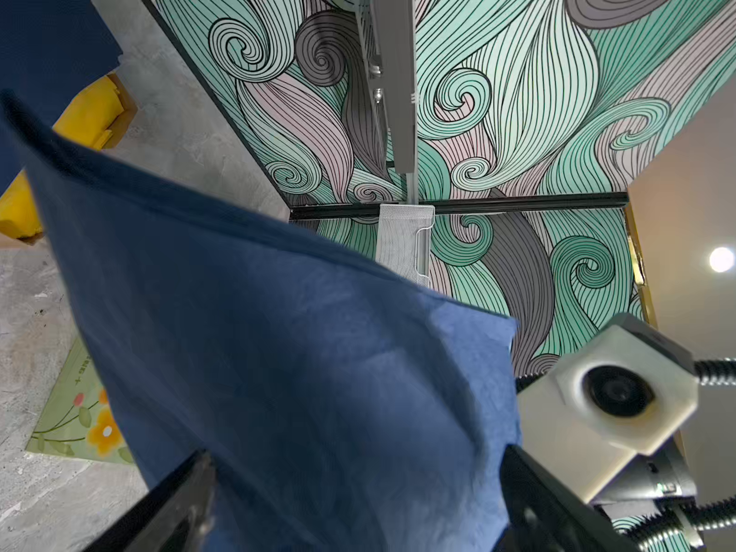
The distance separating point [464, 51] and the flowered flat bag at pixel [77, 415] is roughly 73.2 cm.
Seen from the camera, the flowered flat bag at pixel [77, 415] lies at a depth of 31.1 cm.
Measured point to point, point [359, 110] and point [709, 20] are 57.3 cm apart.
